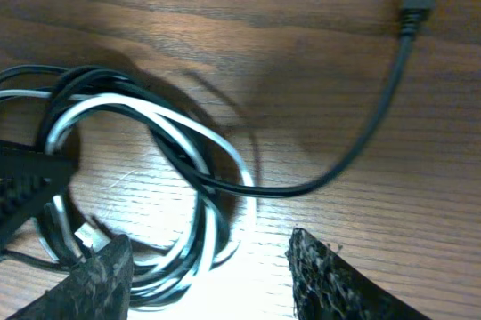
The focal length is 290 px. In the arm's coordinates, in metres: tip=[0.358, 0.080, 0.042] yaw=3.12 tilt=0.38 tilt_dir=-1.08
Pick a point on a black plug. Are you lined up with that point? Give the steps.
Black plug: pixel (411, 16)
Going straight down, the gripper lands at: (219, 227)
Offset right in the picture ≈ 0.075 m
Offset up in the picture ≈ 0.089 m
Picture right, in the arm's axes = (cos(yaw), sin(yaw)) = (cos(3.12), sin(3.12)) = (-1.000, 0.022)
Picture up, in the arm's axes = (-sin(yaw), cos(yaw)) = (-0.022, -1.000)
Move = offset right × picture right + offset up × picture up = 0.075 × (-1.000, 0.022) + 0.089 × (-0.022, -1.000) = (-0.077, -0.087) m
Target = tip + move = (0.358, 0.080) + (-0.077, -0.087) = (0.281, -0.007) m
Length of the move = √((-0.077)² + (-0.087)²) = 0.116 m
Lined up (within 0.02 m)? 0.116 ≥ 0.02, so no
